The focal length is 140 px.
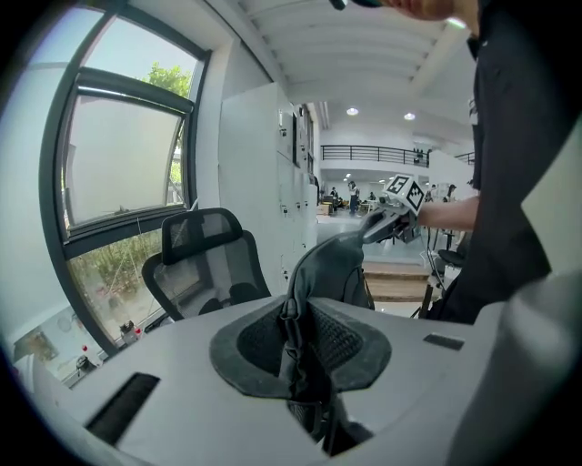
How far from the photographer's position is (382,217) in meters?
0.32

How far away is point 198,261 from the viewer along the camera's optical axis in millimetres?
487

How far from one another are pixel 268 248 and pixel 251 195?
13.20 inches

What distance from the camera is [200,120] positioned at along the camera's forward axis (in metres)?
0.74

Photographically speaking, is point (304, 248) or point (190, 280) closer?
point (190, 280)

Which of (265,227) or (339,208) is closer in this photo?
(265,227)

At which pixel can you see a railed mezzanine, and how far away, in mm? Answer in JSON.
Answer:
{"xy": [364, 154], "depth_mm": 5644}

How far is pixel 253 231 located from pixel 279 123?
65.8cm

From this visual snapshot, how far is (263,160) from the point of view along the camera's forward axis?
69.3cm

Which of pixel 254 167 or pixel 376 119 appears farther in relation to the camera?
pixel 376 119

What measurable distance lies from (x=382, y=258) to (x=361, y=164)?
18.597ft

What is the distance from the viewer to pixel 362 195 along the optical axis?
21.372 feet

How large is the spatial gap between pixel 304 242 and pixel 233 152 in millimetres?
1072

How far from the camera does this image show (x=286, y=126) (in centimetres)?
76.7

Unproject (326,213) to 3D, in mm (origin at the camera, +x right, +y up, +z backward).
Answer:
(1317, 724, -5302)

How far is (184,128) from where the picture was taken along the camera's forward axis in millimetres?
703

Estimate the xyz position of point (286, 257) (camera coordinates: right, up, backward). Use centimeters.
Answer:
(-4.6, -17.9, -95.8)

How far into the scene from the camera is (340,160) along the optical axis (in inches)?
239.43
